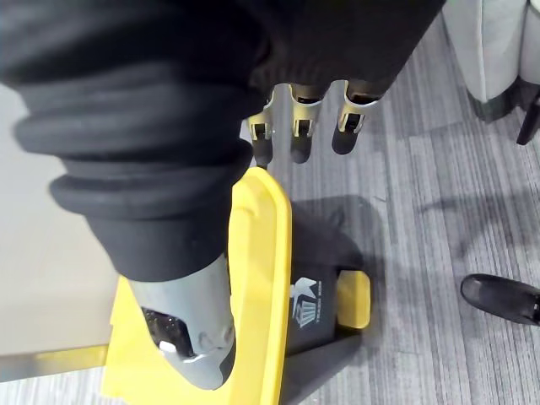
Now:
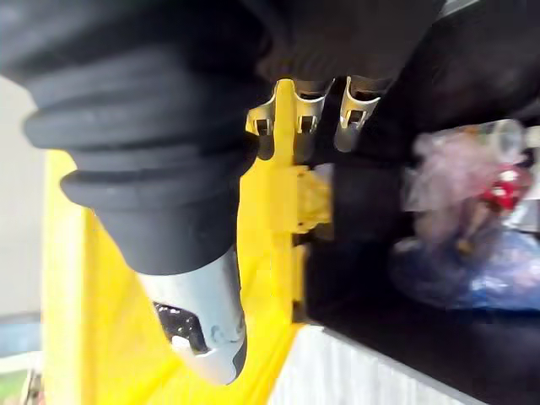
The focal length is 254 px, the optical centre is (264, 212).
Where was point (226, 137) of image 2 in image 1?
on the gripper
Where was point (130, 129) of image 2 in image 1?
on the gripper
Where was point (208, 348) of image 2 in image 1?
on the gripper
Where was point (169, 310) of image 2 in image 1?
on the gripper
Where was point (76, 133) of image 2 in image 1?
on the gripper
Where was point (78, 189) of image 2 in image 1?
on the gripper
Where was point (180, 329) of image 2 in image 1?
on the gripper
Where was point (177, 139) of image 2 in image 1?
on the gripper
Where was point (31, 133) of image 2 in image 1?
on the gripper
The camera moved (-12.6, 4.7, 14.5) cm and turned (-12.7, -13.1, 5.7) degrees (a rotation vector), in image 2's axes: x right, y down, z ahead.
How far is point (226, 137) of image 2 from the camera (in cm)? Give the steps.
Match in image 1: it moves with the camera, so can't triangulate
Depth by eye: about 4.7 cm
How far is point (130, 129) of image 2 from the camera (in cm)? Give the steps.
Match in image 1: it moves with the camera, so can't triangulate
Depth by eye: about 3.8 cm
